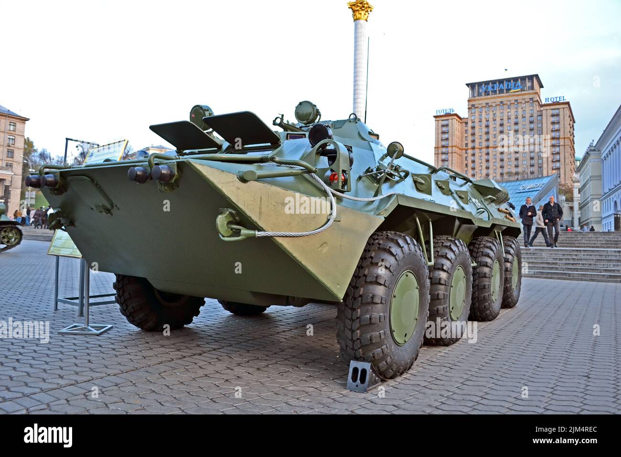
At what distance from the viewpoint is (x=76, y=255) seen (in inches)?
222

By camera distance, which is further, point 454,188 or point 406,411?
point 454,188

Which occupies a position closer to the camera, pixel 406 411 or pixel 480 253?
pixel 406 411

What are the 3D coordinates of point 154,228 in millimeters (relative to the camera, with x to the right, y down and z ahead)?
(-1113, 2, 3656)

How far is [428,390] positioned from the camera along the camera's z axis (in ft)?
11.8

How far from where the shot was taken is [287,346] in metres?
4.96

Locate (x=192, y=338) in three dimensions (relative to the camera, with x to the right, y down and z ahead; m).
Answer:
(-1.19, 1.11, 5.17)

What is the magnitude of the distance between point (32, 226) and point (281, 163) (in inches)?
1719

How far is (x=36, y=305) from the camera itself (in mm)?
7051

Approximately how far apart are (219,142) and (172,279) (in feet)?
4.04

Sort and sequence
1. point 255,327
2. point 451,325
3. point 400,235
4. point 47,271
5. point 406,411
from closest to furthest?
point 406,411, point 400,235, point 451,325, point 255,327, point 47,271

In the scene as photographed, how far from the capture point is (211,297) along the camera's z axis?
4164 millimetres

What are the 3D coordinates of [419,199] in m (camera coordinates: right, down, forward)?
(0.91, -0.24, 4.32)

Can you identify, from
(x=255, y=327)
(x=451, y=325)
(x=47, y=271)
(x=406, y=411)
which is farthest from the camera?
(x=47, y=271)

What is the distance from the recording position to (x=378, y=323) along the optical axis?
11.6 ft

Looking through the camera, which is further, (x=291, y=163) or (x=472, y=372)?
(x=472, y=372)

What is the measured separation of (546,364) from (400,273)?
171cm

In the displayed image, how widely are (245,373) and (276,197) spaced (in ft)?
5.21

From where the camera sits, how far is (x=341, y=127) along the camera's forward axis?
4.87 meters

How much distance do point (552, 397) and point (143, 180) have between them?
9.88 ft

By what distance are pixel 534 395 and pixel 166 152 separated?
3376mm

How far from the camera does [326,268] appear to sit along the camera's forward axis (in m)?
3.28

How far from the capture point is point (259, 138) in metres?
4.12
